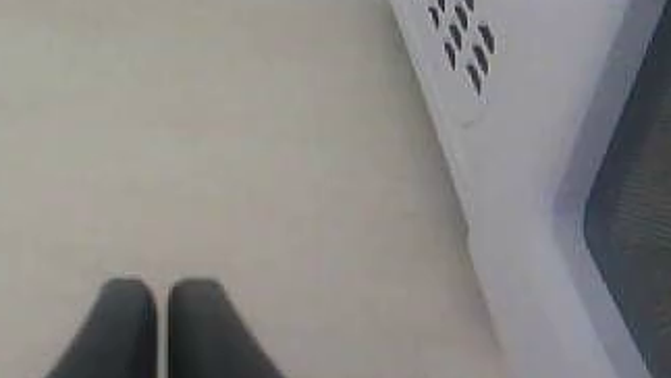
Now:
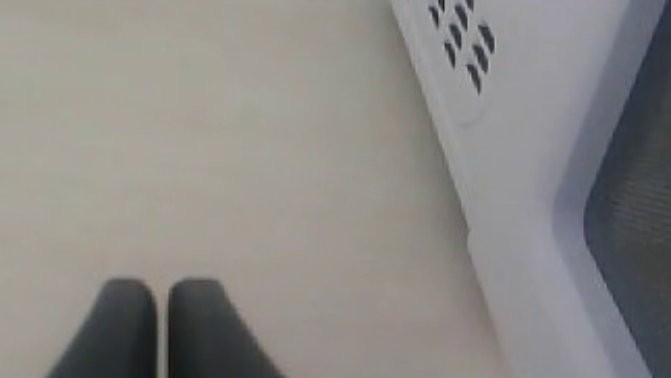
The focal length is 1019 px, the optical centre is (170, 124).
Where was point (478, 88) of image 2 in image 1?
[478, 89]
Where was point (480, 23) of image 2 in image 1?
[480, 24]
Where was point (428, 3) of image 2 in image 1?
[428, 4]
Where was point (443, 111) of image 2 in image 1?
[443, 112]
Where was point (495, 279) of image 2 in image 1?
[495, 280]
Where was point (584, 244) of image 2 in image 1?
[584, 244]
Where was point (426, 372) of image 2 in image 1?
[426, 373]
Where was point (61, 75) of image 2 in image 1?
[61, 76]
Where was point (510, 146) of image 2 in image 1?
[509, 147]
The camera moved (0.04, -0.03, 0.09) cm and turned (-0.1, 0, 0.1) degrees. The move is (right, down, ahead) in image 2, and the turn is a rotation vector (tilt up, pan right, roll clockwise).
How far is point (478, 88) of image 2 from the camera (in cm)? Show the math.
Match in image 1: (478, 89)
Lens distortion: small
Corrected for the turn = (478, 89) rotated by (0.1, 0, -0.1) degrees = (478, 87)
Parallax in y = 87 - 88 = -1 px, too small to triangulate
Depth by eye ≈ 44.5 cm
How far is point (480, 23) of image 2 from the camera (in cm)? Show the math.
Match in image 1: (480, 24)
Lens distortion: small
Corrected for the turn = (480, 24) rotated by (0.1, 0, -0.1) degrees = (480, 22)
Parallax in y = 22 - 23 = -1 px, too small to triangulate
Depth by eye ≈ 45.1 cm
